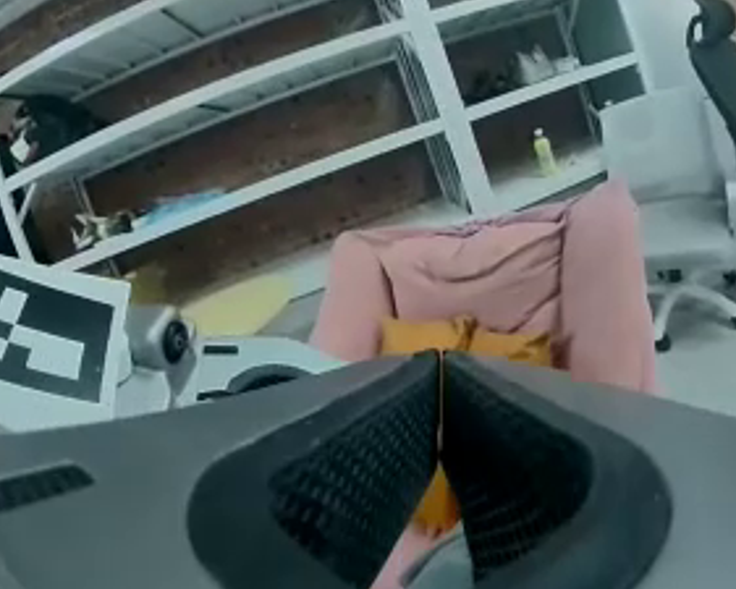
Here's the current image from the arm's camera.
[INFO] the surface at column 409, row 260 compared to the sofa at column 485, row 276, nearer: the sofa at column 485, row 276
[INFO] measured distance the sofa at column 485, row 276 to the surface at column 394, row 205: 1.58m
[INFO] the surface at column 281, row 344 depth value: 0.21m
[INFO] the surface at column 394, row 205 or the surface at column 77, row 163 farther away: the surface at column 394, row 205
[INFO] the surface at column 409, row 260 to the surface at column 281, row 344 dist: 0.60m
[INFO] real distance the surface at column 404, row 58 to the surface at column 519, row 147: 0.84m
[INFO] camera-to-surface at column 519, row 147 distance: 2.02m
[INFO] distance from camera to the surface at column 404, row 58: 1.86m
